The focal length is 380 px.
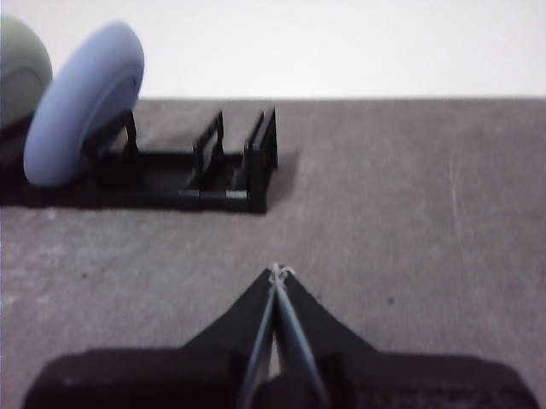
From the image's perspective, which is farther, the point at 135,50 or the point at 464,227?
the point at 135,50

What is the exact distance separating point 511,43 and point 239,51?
0.475m

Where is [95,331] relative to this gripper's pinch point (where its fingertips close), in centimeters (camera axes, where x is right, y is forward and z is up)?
(-13.1, 15.1, -6.1)

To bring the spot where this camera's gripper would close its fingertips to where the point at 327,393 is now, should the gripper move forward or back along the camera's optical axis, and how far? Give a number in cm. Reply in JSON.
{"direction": "back", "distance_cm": 5.6}

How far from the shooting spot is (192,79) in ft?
2.509

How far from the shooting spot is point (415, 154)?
1.663 ft

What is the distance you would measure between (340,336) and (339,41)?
69.2 centimetres

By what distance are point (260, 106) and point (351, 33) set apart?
8.06 inches

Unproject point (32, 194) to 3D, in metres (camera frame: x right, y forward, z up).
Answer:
(-0.267, 0.417, 0.009)

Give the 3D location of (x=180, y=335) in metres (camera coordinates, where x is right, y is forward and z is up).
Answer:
(-0.069, 0.269, -0.092)

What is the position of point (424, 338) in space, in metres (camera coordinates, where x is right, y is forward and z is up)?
(0.097, 0.260, -0.091)

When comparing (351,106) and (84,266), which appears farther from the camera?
(351,106)

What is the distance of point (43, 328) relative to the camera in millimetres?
278

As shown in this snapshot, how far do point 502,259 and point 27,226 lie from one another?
45.0cm

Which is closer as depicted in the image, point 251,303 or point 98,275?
point 251,303

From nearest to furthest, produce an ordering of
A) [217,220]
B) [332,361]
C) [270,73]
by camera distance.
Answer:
[332,361], [217,220], [270,73]

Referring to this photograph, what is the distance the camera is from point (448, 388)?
5.4 centimetres

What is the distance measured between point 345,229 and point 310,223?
0.112 feet

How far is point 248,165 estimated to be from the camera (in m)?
0.376

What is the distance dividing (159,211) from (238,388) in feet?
1.202

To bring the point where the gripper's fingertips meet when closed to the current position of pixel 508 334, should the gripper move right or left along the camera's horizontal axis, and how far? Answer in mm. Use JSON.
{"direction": "right", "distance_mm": 153}

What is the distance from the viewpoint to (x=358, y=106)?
2.279ft

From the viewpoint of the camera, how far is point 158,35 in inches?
28.62

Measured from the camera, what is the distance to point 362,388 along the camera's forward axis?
53mm

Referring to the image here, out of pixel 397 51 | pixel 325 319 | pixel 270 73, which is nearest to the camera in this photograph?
pixel 325 319

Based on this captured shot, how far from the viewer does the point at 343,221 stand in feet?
1.255

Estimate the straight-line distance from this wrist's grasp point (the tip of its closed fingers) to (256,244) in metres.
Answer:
0.233
